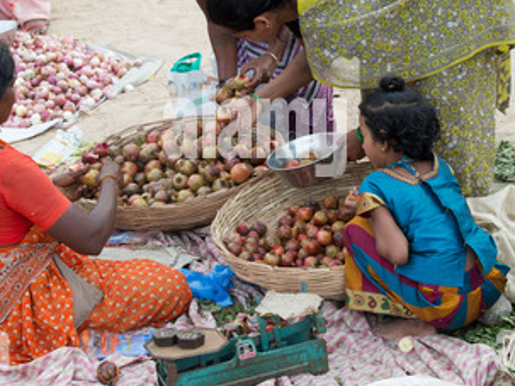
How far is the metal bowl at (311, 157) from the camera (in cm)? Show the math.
Opposite edges: (267, 166), (345, 143)
Actual span ≈ 38.5 cm
Apparent span = √((345 − 267)² + (166 − 143)²) = 81 px
Focal length ≈ 820 px
Depth = focal length × actual span ÷ apparent span = 820 × 38.5 ÷ 81 = 389.8 cm
